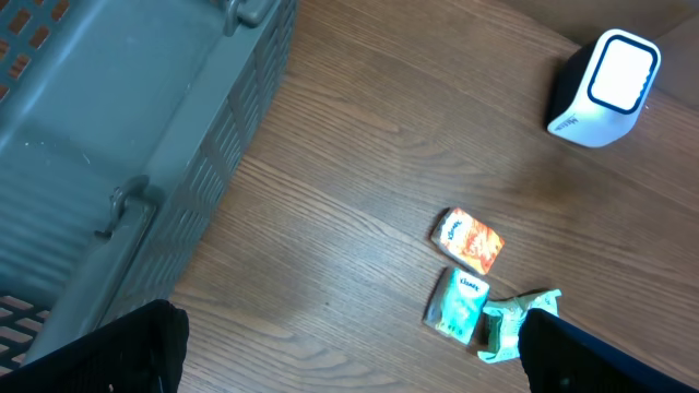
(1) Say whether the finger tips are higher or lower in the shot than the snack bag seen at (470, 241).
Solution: Lower.
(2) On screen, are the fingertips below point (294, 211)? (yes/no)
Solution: Yes.
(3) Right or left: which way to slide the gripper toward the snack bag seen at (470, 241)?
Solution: Right.
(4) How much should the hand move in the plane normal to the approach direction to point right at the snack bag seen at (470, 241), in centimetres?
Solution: Right: 14.1 cm, down: 16.0 cm.
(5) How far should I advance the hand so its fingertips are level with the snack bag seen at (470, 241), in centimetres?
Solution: 28.5 cm.
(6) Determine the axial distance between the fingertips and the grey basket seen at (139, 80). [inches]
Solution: 13.4 in.
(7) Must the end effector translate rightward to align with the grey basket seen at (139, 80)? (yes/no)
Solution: No.
